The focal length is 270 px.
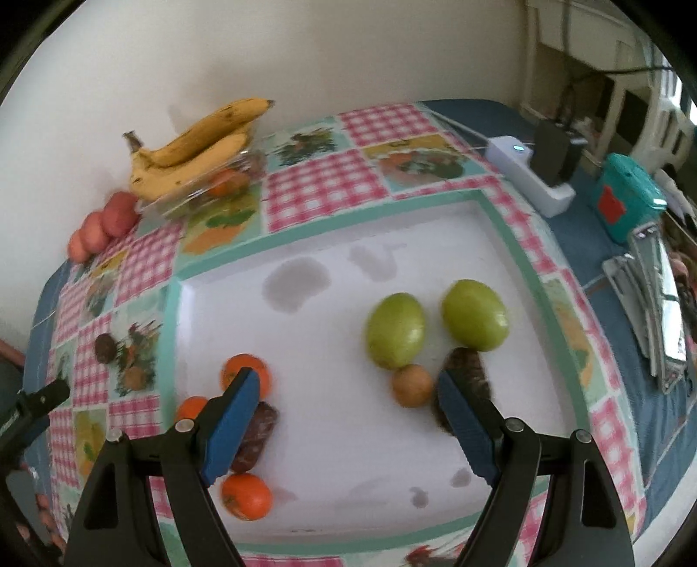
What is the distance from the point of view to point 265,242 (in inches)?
8.43

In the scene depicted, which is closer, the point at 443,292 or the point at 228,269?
the point at 443,292

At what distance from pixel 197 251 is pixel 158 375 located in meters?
0.147

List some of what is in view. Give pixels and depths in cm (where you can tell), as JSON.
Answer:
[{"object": "metal stand", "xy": [653, 296]}, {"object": "white panel", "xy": [331, 244], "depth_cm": 22.7}, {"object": "small brown fruit", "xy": [411, 384], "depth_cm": 14.9}, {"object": "teal box", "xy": [627, 196]}, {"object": "power strip", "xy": [529, 174], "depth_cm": 21.2}, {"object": "dark avocado", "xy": [468, 366], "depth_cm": 14.6}]

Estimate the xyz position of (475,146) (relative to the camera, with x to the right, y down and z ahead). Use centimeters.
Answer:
(16.9, -20.2, 28.2)

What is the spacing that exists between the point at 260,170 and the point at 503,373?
352 mm

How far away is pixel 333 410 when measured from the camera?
17.0cm

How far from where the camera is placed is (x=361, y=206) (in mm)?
241

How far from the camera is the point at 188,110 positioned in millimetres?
291

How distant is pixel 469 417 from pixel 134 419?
0.294 metres

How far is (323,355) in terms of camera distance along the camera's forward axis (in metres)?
0.188

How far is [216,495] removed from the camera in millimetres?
149

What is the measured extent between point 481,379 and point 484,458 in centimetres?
8.4

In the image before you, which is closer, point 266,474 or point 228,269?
point 266,474

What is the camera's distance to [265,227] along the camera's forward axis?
0.253m

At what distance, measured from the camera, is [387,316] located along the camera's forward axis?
0.520 ft

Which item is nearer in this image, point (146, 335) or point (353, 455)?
point (353, 455)

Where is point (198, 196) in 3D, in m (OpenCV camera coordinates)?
(-0.191, -0.133, 0.288)
